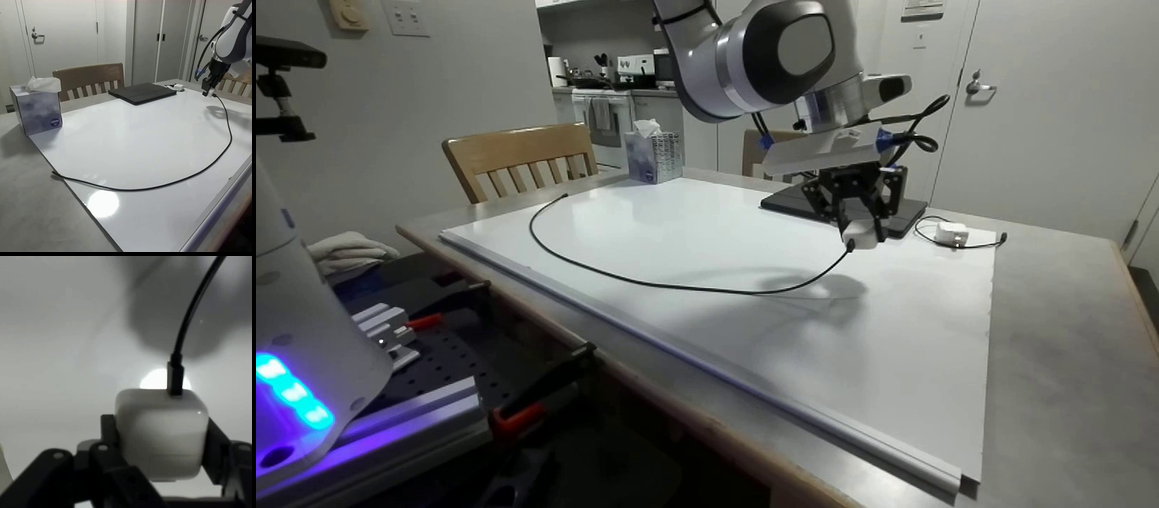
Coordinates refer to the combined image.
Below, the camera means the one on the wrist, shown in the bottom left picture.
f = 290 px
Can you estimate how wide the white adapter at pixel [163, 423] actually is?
42 mm
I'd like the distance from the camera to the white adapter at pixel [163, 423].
139 mm
